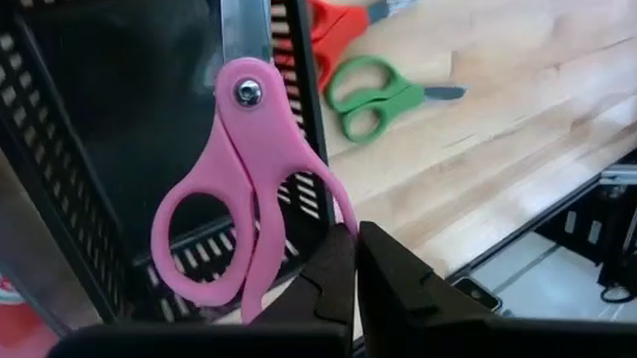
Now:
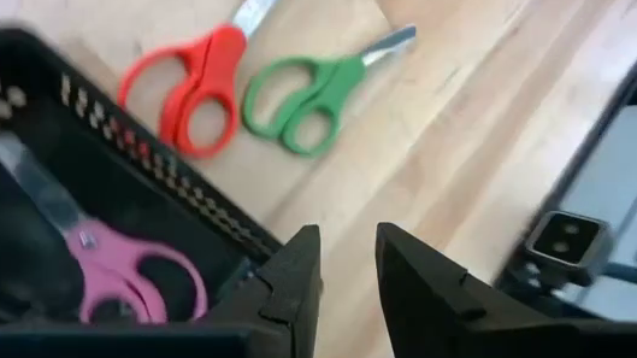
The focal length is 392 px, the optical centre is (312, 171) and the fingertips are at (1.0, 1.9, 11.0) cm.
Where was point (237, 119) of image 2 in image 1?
[322, 83]
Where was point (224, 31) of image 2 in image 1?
[357, 12]
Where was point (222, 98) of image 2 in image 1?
[323, 60]
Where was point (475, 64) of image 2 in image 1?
[480, 140]
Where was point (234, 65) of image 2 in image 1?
[348, 40]
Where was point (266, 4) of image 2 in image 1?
[392, 10]
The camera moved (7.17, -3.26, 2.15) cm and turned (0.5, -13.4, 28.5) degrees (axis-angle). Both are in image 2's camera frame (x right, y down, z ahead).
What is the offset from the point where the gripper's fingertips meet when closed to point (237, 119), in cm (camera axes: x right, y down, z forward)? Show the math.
In image 1: (322, 83)
Lens distortion: small
With the camera's turn undone = (322, 83) rotated by (-0.5, 13.4, -28.5) degrees = (368, 68)
Shift in x = 368 − 237 = 131 px
Pixels from centre = 368 − 312 = 56 px
Depth = (focal length × move right − pixels from centre × move ahead) ÷ shift = (392 × 7.17 − 56 × 2.15) ÷ 131 = (2810.64 − 120.4) ÷ 131 = 2690.24 ÷ 131 = 20.5 cm
Right of the camera = (x − centre x) × depth ÷ focal length = (237 − 312) × 20.5 ÷ 392 = -3.9 cm
Down from the camera = (y − centre y) × depth ÷ focal length = (119 − 171) × 20.5 ÷ 392 = -2.7 cm
From the fingertips = (right, down, depth) − fingertips = (-3.9, -2.7, 20.5) − (1.0, 1.9, 11.0) = (-4.9, -4.6, 9.5) cm
Between the fingers? no
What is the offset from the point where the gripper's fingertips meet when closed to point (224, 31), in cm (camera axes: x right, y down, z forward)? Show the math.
In image 1: (357, 12)
Lens distortion: small
With the camera's turn undone = (357, 12) rotated by (-0.5, 13.4, -28.5) degrees = (365, -14)
Shift in x = 365 − 224 = 141 px
Pixels from centre = 365 − 312 = 53 px
Depth = (focal length × move right − pixels from centre × move ahead) ÷ shift = (392 × 7.17 − 53 × 2.15) ÷ 141 = (2810.64 − 113.95) ÷ 141 = 2696.69 ÷ 141 = 19.1 cm
Right of the camera = (x − centre x) × depth ÷ focal length = (224 − 312) × 19.1 ÷ 392 = -4.3 cm
Down from the camera = (y − centre y) × depth ÷ focal length = (31 − 171) × 19.1 ÷ 392 = -6.8 cm
From the fingertips = (right, down, depth) − fingertips = (-4.3, -6.8, 19.1) − (1.0, 1.9, 11.0) = (-5.3, -8.7, 8.1) cm
Between the fingers? no
